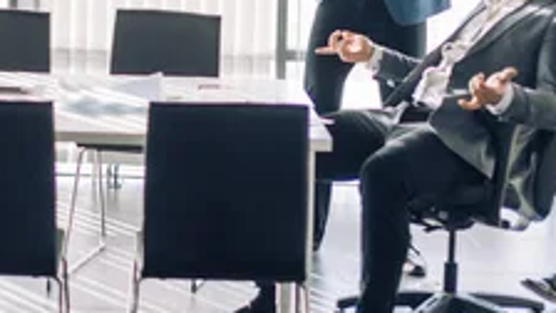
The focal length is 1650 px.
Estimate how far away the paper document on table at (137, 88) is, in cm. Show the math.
Opposite edges: (110, 88), (163, 85)
True span ≈ 16.4 cm
Span in pixels = √((163 − 110)² + (88 − 85)²) = 53 px
Depth = focal length × true span ÷ span in pixels = 1650 × 16.4 ÷ 53 = 510.6 cm
